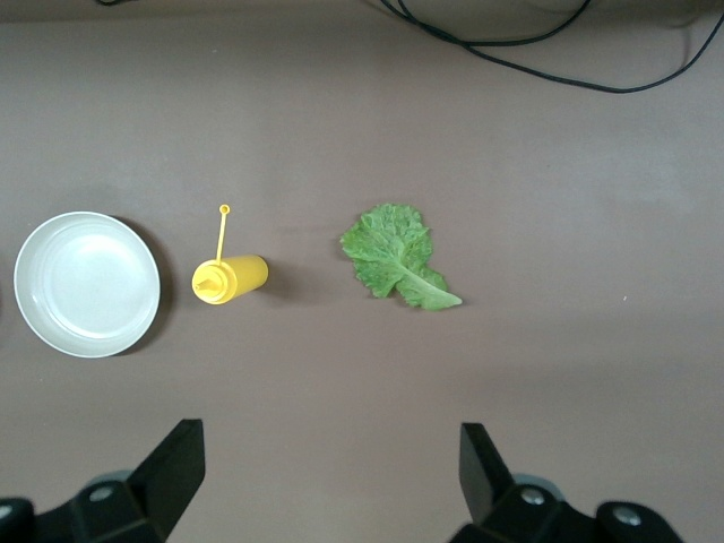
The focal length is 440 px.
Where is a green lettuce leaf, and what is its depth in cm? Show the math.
Location: (388, 243)
Edges: (372, 209), (416, 306)
Apparent size = sqrt((416 - 372)^2 + (306 - 209)^2) = 107 px
Physical size ≈ 14.1 cm
Distance from the camera = focal length * physical size / apparent size = 440 * 14.1 / 107 = 58.0 cm
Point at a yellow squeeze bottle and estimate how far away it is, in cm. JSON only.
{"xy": [220, 279], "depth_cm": 44.9}
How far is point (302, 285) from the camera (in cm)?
60.1
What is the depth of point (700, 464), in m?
0.605
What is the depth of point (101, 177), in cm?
59.4
